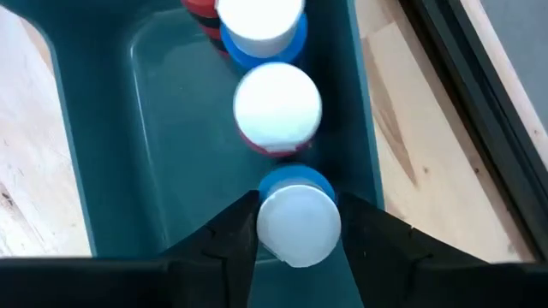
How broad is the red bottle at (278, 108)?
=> about 2.8 cm
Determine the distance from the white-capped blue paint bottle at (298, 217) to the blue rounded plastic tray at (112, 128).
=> about 13.7 cm
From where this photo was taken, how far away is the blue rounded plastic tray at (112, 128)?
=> about 16.7 cm
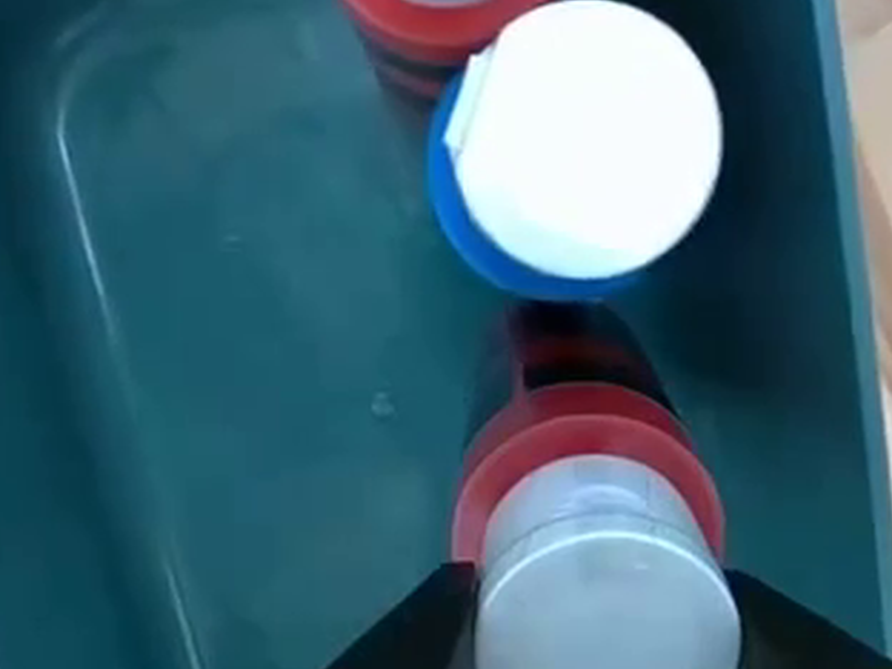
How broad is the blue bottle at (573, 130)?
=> about 2.7 cm
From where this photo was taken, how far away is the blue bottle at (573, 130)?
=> about 9.3 cm
